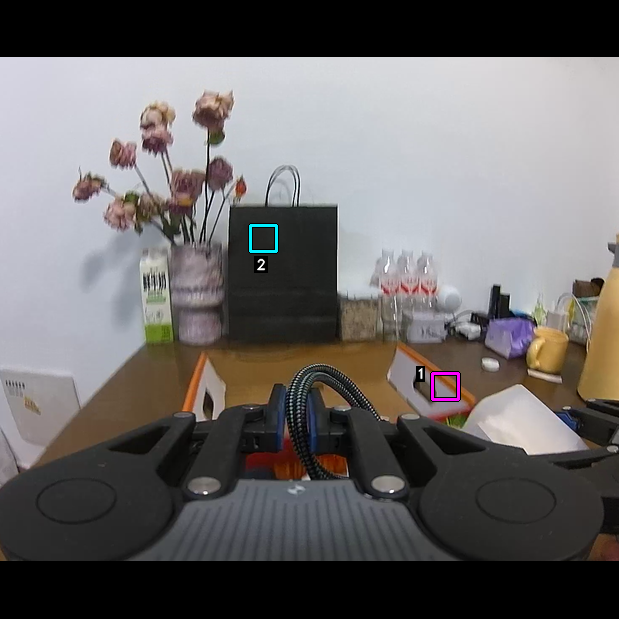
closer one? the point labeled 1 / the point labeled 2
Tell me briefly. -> I'd say the point labeled 1.
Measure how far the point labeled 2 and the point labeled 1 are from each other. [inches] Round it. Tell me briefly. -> Close to 20 inches.
